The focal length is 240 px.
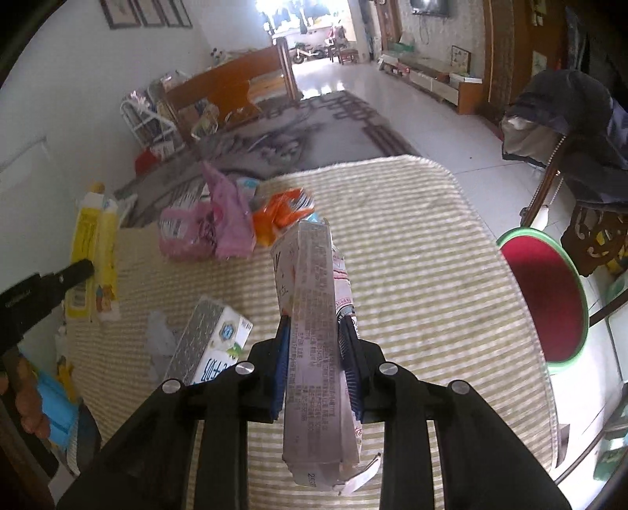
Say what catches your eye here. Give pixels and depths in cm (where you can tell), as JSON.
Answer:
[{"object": "dark jacket", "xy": [568, 117]}, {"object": "red round stool", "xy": [545, 302]}, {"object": "yellow carton", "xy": [90, 254]}, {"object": "pink plastic bag", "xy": [212, 227], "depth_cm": 27.7}, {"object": "orange wrapper", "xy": [283, 212], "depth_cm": 24.6}, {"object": "small white milk carton", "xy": [212, 341], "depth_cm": 18.8}]

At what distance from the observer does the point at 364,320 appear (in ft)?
0.734

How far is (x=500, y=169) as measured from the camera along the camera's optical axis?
1272mm

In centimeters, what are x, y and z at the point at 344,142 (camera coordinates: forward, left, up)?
(39.8, -5.4, 22.1)

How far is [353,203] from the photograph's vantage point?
1.005 ft

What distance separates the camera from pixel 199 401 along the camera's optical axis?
6.6 cm

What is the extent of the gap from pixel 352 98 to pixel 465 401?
2.190 ft

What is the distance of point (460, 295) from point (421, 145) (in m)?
1.764

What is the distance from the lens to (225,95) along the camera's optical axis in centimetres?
56.3

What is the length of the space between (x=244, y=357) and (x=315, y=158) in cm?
32.8

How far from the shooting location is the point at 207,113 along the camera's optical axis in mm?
594

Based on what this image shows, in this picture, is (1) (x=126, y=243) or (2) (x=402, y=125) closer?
(1) (x=126, y=243)

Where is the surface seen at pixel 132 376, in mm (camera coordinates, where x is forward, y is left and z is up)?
(238, 255, -158)

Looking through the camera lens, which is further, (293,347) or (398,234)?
(398,234)

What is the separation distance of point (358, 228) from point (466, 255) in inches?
5.19

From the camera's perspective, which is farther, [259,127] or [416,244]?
[259,127]

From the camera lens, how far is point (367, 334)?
0.708 ft

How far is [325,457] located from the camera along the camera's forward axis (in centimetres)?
7.1
